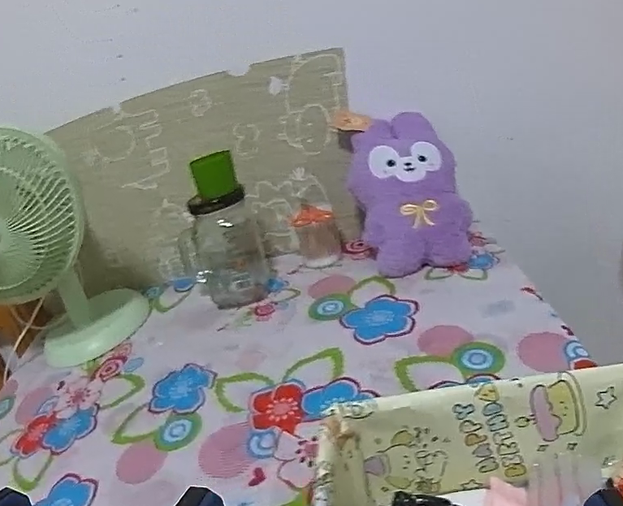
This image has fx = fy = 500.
**Question:** Assess if the surface at (226, 414) is at a larger distance from the camera than the surface at (411, 324). Yes or no?
**Answer:** no

**Question:** Taking depth into account, what's the distance between the surface at (315, 44) and the surface at (226, 414), in cm? No need to be exact. Spell it out.
**Answer:** forty-nine centimetres

**Question:** From where this photo was taken, how far away is the surface at (370, 93), in cm? No need to be exact. Spell it out.
**Answer:** sixty-seven centimetres

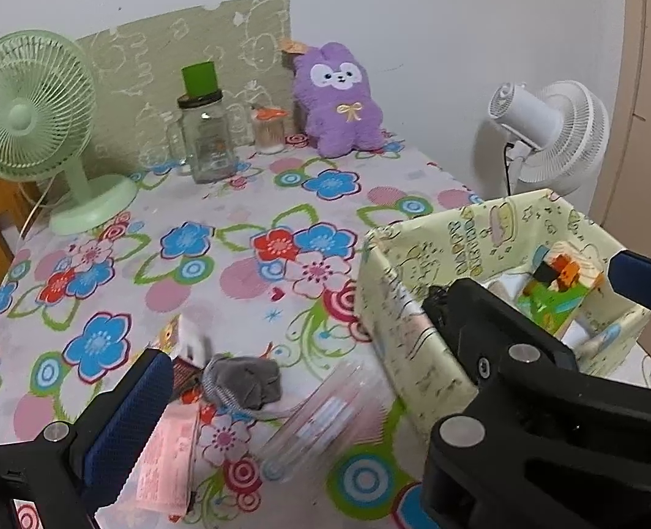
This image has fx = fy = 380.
**Question:** Assess if the surface at (396, 261) is at a larger distance from the camera than the surface at (377, 446). Yes or no?
**Answer:** yes

**Question:** Taking depth into account, what's the distance between the surface at (314, 423) and the surface at (396, 261), in cm? No need to be exact. Spell it out.
**Answer:** thirteen centimetres

**Question:** From where this photo was taken, how far away is the surface at (61, 65), in cm? No need to be exact. Spell it out.
**Answer:** thirty-four centimetres

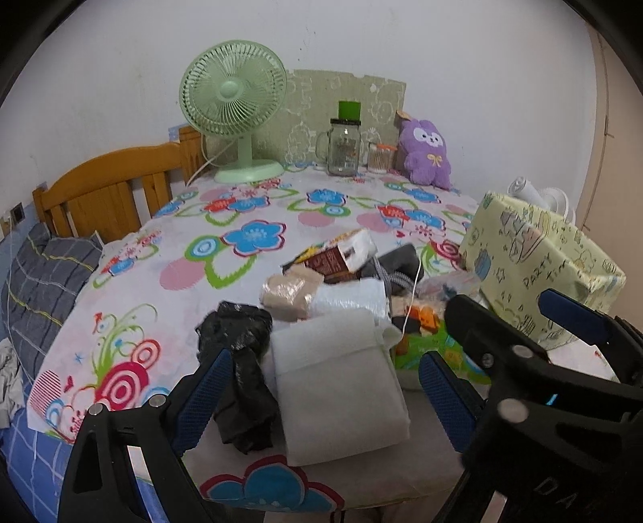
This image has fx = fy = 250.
**Question:** Assess if the surface at (222, 442) is at a larger distance from the camera than the surface at (313, 75). Yes or no?
**Answer:** no

**Question:** Taking depth into account, what's the distance between the surface at (434, 478) and the surface at (319, 229), in cm? No need to be exact. Spell it out.
**Answer:** thirty centimetres

**Question:** From where this photo was taken, how far away is the surface at (319, 229), in cm? No need to be exact. Spell it out.
**Answer:** thirty-three centimetres

